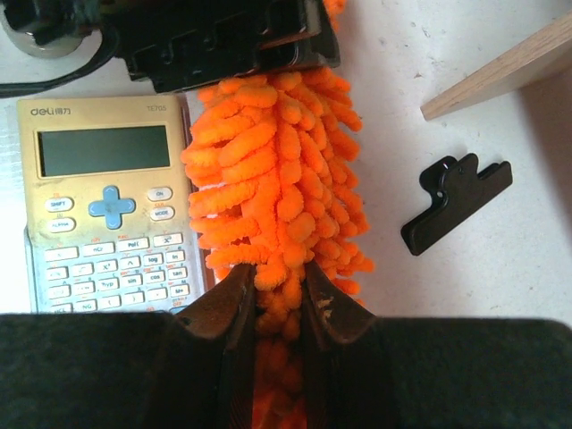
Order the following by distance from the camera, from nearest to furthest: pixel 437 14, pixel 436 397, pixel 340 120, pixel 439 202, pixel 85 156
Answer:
pixel 436 397 → pixel 340 120 → pixel 85 156 → pixel 439 202 → pixel 437 14

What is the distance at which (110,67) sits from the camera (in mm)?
197

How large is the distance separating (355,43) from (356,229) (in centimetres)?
15.6

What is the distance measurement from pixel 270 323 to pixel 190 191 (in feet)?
0.33

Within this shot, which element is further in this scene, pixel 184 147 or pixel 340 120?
pixel 184 147

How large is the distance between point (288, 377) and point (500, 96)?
0.27 m

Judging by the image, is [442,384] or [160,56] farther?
[160,56]

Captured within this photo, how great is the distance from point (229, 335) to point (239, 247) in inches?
1.96

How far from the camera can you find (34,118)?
17.0 centimetres

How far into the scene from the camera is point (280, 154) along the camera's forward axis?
12.0 cm

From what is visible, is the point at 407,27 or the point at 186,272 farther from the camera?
the point at 407,27

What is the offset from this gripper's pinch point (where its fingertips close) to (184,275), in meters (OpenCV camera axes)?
(-0.049, 0.012, 0.029)

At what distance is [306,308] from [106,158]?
131 millimetres

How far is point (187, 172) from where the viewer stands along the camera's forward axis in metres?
0.13

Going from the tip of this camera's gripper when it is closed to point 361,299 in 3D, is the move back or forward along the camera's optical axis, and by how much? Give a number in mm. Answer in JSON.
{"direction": "forward", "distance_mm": 71}

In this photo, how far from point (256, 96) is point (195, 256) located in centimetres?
9.6

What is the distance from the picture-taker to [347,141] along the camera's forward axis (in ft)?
0.48

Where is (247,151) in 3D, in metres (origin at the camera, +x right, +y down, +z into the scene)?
(-0.012, -0.022, 0.116)

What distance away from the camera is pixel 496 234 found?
25.4 centimetres

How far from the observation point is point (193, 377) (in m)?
0.05

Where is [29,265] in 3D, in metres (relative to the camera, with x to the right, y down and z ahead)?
(-0.119, 0.022, 0.163)

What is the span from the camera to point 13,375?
1.25 inches

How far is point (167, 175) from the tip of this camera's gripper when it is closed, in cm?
7.9

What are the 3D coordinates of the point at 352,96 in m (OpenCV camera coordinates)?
(0.045, -0.081, 0.235)

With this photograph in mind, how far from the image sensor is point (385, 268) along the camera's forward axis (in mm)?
227

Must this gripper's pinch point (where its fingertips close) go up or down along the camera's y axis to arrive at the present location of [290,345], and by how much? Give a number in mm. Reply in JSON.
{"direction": "down", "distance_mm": 23}

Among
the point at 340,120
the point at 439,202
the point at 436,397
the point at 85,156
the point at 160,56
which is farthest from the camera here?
the point at 439,202
